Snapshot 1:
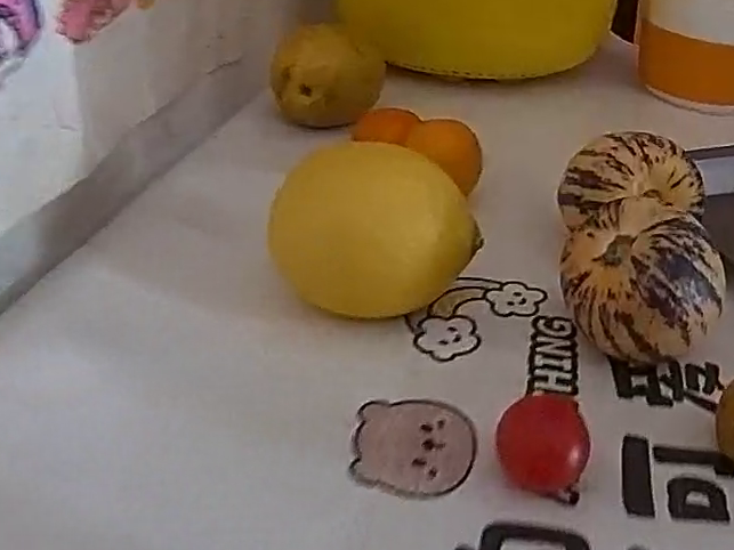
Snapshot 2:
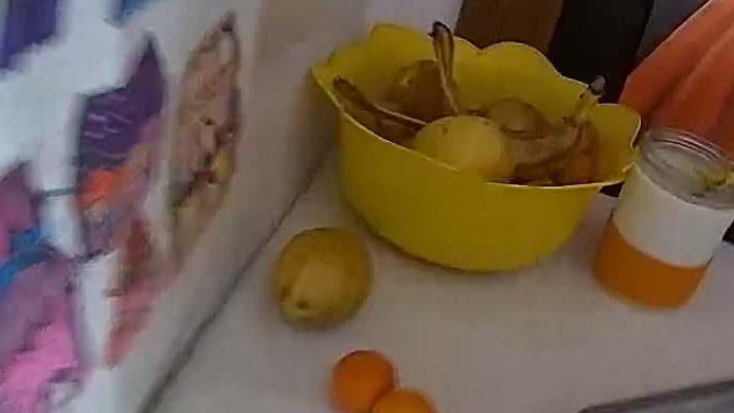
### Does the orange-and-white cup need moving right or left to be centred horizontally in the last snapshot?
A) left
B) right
A

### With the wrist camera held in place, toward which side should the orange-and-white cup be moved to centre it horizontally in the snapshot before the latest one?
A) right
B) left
B

